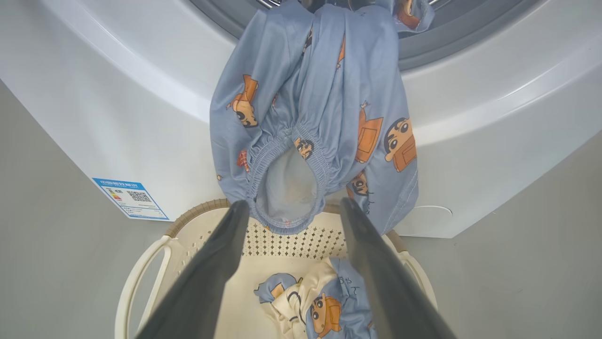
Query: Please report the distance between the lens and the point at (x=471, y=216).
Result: 37.1 cm.
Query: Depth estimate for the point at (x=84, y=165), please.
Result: 26.6 cm.
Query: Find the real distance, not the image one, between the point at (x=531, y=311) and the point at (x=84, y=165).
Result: 70.0 cm.
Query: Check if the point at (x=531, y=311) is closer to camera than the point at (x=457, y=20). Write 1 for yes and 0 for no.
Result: 0
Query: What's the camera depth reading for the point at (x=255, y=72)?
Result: 17.8 cm.
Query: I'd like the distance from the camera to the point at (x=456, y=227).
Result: 40.3 cm.
